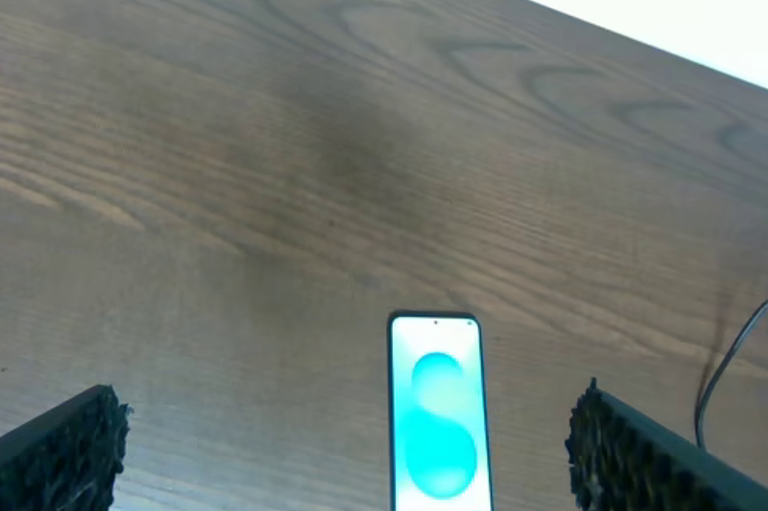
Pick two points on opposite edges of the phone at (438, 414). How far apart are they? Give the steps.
Actual size ~ 7.5 cm
Opposite edges: (391, 416), (487, 413)
Size in the image = sqrt((487 - 391)**2 + (416 - 413)**2) = 96 px
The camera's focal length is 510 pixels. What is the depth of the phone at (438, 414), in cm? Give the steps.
Distance = focal length * actual size / size in the image = 510 * 7.5 / 96 = 39.8 cm
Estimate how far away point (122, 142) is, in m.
0.390
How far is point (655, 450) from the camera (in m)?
0.071
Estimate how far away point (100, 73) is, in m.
0.402
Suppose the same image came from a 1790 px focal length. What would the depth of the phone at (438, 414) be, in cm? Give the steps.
Distance = focal length * actual size / size in the image = 1790 * 7.5 / 96 = 139.8 cm
